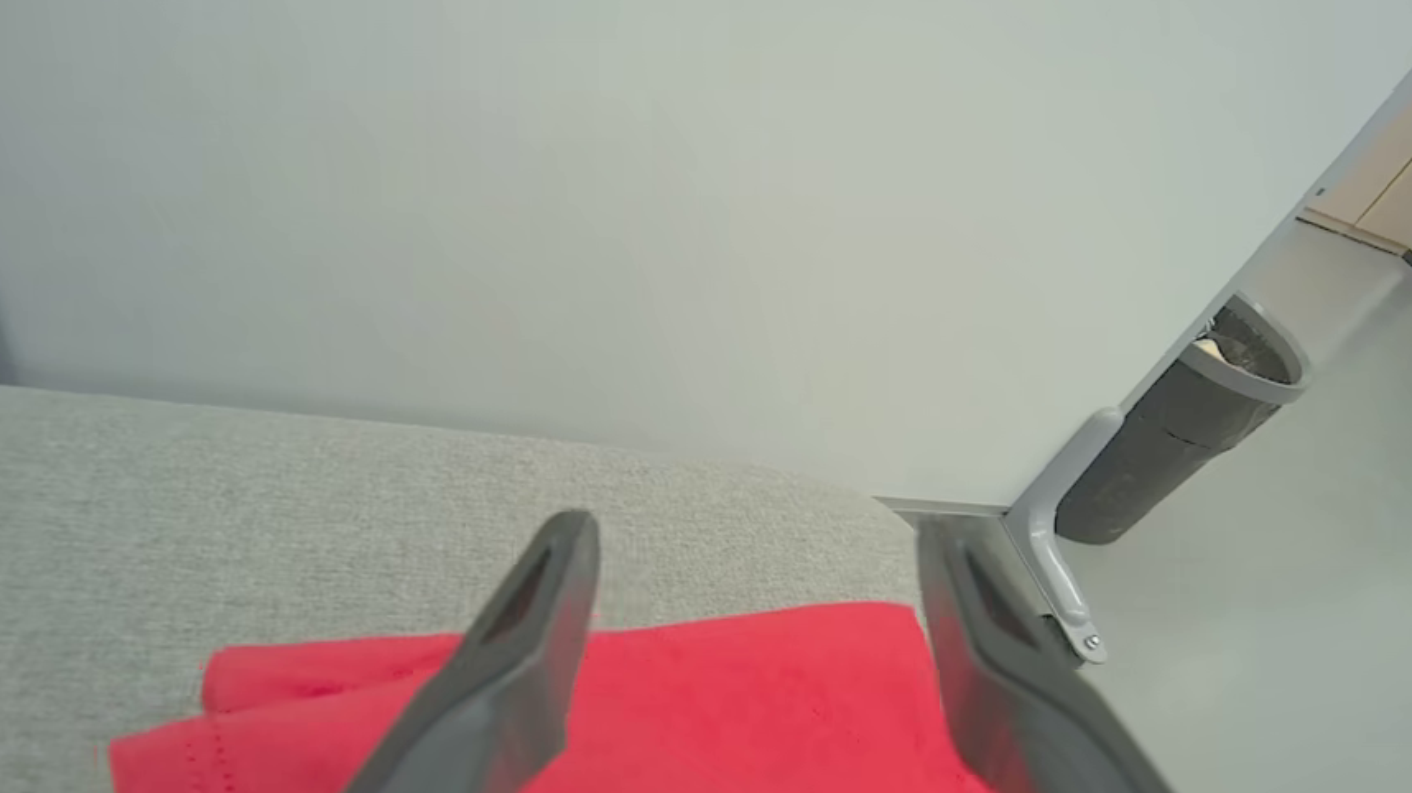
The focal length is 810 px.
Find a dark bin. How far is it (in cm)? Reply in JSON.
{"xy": [1223, 392], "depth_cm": 86.9}
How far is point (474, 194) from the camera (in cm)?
52.0
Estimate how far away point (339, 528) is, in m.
0.271
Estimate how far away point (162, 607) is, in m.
0.227
